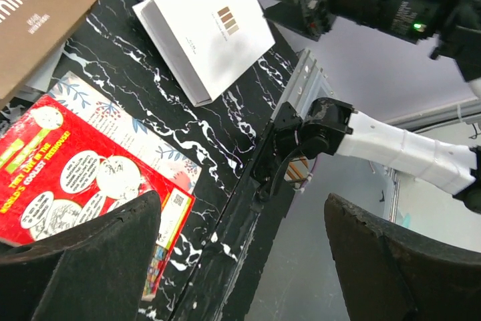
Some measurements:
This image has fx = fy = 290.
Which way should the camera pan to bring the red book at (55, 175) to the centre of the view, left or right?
left
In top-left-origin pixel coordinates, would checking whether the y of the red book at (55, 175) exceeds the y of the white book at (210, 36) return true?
yes
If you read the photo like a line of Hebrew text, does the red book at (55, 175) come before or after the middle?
after
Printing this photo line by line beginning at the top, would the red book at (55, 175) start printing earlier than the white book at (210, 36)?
no
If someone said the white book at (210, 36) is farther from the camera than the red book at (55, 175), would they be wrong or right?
right
